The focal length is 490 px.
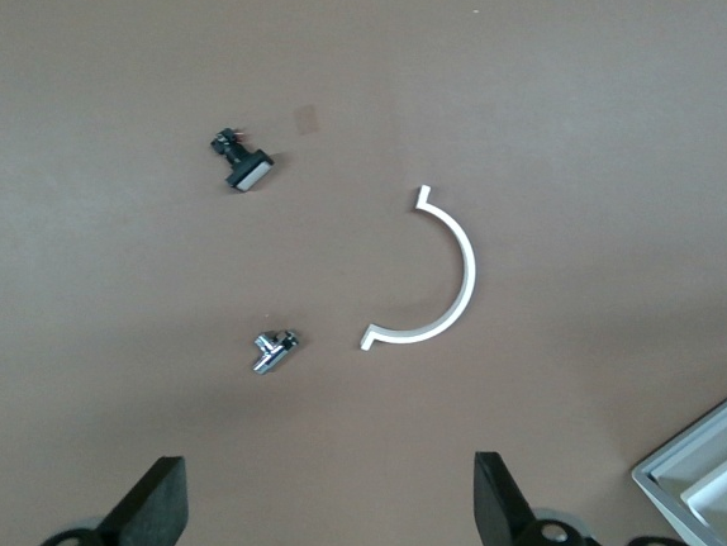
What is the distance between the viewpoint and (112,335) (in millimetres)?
570

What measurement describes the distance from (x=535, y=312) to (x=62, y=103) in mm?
579

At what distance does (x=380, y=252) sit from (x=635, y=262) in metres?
0.292

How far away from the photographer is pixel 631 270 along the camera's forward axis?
0.559 meters

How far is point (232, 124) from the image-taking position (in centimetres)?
54.1

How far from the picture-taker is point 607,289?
0.562m

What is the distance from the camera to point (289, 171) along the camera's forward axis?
547mm

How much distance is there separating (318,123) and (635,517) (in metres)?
0.607

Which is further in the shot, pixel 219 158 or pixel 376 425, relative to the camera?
pixel 376 425

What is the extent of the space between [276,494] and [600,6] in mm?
667

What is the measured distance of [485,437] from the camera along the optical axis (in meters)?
0.584

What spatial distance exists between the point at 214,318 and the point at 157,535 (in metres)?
0.454

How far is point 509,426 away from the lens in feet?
1.911

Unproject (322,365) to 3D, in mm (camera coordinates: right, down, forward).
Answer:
(-48, 108, 574)

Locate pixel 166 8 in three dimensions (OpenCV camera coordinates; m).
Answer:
(-0.212, -0.284, 0.527)

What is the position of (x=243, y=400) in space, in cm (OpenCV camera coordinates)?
(-14.2, 15.2, 57.9)

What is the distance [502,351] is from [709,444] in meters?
0.259

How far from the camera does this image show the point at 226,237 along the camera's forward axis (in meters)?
0.556

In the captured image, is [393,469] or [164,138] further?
[393,469]

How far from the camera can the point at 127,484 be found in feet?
1.941
